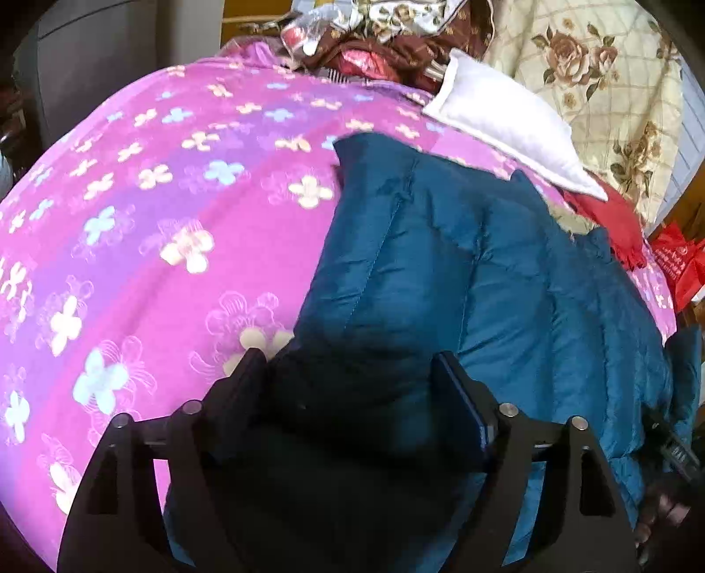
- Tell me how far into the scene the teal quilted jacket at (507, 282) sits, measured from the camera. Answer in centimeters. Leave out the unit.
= 13.3
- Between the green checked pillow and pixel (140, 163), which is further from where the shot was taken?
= green checked pillow not visible
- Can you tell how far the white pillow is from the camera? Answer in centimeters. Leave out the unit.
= 39.0
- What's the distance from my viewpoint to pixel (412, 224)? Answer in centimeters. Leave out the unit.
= 13.0
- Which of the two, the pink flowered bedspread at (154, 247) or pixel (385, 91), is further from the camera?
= pixel (385, 91)
